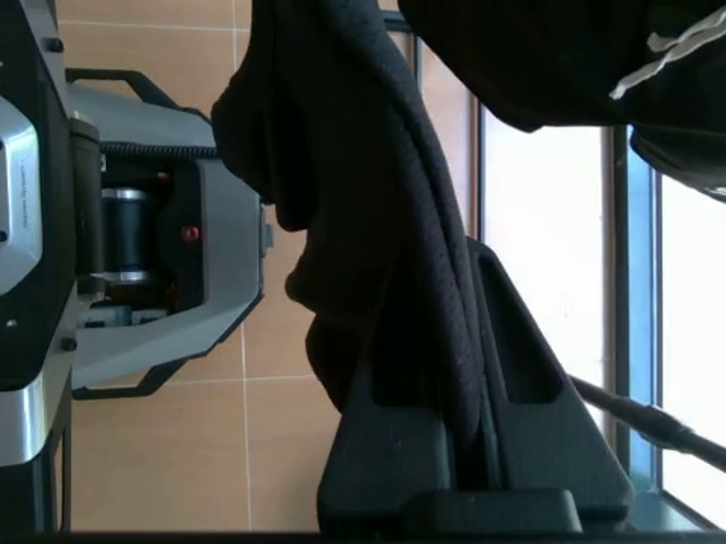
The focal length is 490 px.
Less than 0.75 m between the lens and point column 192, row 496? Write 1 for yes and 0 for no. 0
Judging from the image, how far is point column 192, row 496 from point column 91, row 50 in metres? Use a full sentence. As the crow flies, point column 192, row 496 to point column 91, row 50 is 1.043 m.
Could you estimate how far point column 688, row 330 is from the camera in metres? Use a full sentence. Point column 688, row 330 sits 1.194 m from the camera.
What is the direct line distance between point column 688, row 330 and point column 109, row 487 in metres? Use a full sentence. The 3D distance between point column 688, row 330 and point column 109, row 487 comes to 1.476 m.
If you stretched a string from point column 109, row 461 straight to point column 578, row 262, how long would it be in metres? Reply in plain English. Straight-line distance, point column 109, row 461 to point column 578, row 262: 1.212 m.
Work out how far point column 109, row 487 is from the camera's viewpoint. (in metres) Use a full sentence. Point column 109, row 487 has a depth from the camera of 1.161 m.
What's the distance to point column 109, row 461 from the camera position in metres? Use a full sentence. The picture puts point column 109, row 461 at a depth of 1.161 m.
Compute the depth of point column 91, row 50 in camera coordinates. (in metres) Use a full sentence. From where the picture was taken, point column 91, row 50 is about 1.131 m away.
